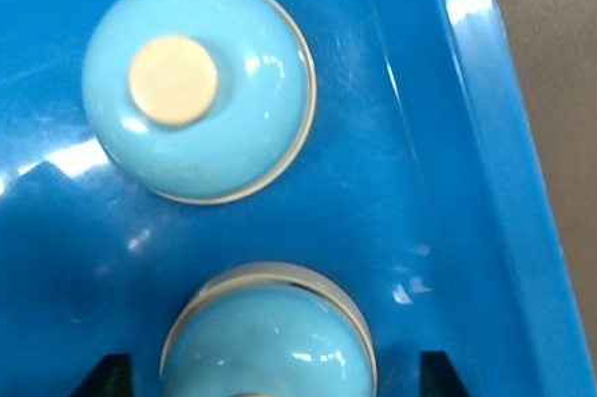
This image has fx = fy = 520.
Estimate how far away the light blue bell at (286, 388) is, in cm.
13.4
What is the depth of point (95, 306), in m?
0.163
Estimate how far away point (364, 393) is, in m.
0.132
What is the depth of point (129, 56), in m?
0.119
